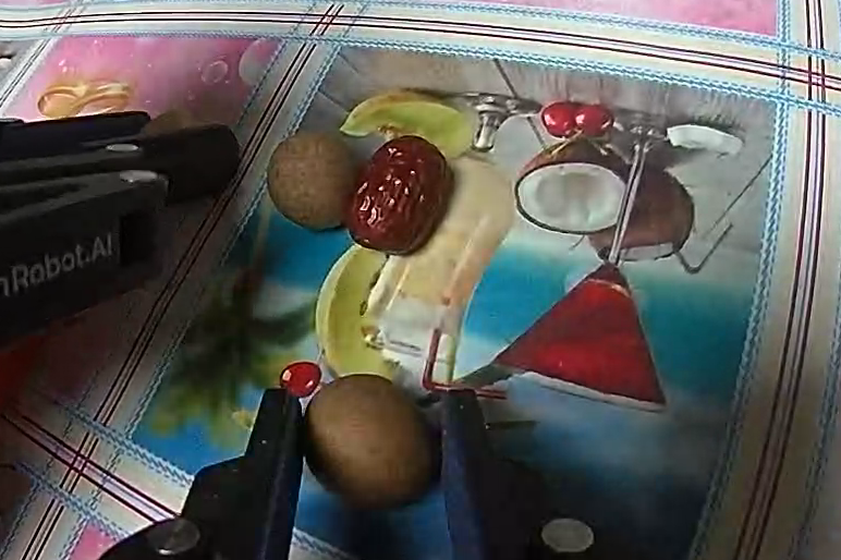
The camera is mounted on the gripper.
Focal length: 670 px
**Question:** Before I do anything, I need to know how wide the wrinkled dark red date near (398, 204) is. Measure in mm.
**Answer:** 19 mm

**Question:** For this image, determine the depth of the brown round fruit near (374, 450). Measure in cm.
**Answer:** 10.8 cm

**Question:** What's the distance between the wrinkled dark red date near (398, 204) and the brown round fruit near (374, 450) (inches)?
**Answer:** 2.2 in

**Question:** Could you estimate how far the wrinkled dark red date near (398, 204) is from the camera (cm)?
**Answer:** 14.2 cm

